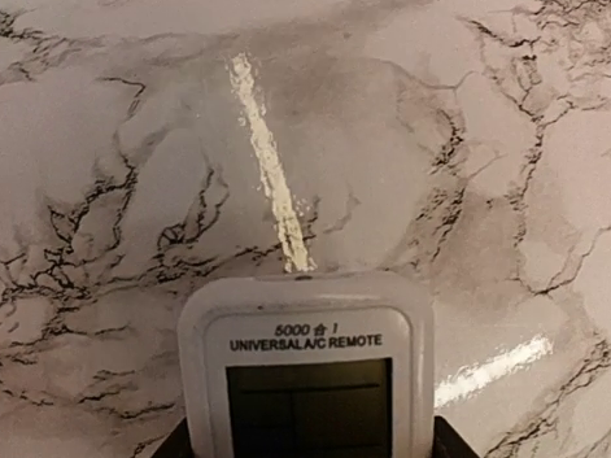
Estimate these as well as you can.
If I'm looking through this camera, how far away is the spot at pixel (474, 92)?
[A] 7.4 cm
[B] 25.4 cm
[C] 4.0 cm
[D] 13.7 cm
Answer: [D] 13.7 cm
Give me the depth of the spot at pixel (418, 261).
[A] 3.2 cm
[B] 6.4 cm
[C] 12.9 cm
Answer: [C] 12.9 cm
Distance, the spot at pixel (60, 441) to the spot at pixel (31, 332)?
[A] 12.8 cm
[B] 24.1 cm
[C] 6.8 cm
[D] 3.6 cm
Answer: [D] 3.6 cm
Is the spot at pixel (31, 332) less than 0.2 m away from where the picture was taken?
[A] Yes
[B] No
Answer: [A] Yes
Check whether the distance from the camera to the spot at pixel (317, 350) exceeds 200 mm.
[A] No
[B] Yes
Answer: [A] No
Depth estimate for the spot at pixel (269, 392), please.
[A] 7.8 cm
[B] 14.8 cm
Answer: [A] 7.8 cm
